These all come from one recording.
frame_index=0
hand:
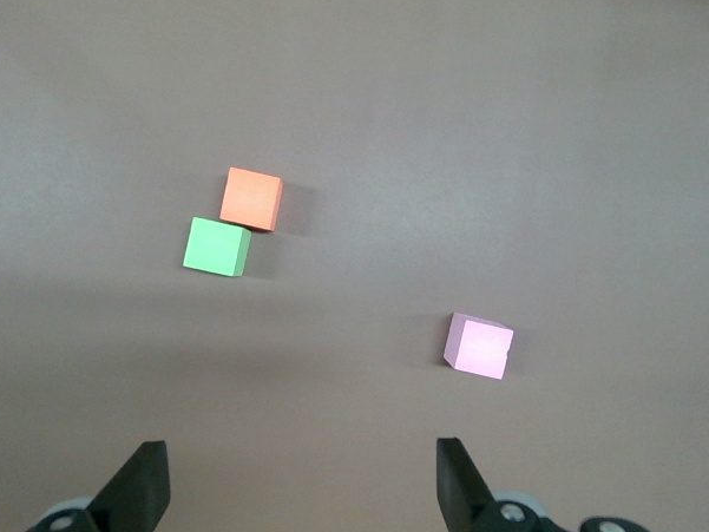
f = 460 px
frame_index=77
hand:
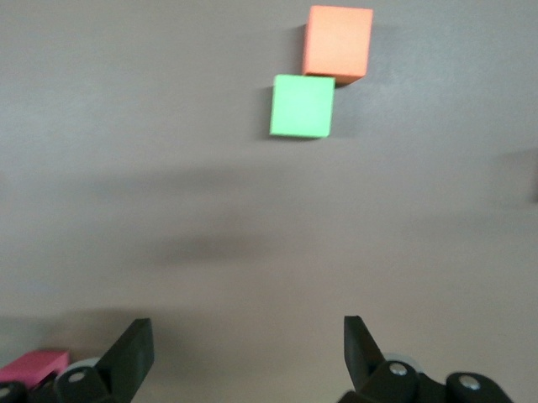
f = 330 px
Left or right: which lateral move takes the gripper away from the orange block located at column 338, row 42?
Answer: left
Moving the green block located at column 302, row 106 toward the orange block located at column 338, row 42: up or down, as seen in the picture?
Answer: up
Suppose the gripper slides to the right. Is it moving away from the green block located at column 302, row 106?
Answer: no
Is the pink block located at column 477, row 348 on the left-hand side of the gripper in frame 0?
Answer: no
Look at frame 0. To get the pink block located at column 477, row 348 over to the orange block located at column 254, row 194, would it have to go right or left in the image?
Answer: left
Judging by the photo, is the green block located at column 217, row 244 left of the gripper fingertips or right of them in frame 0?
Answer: left
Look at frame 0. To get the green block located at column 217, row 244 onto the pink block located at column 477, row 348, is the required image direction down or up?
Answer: down
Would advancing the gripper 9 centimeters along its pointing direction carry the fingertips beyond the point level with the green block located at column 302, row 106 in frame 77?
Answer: no
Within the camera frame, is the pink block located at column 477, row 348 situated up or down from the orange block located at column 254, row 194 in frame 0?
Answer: down
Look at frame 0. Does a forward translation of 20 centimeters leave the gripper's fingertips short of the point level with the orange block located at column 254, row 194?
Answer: yes
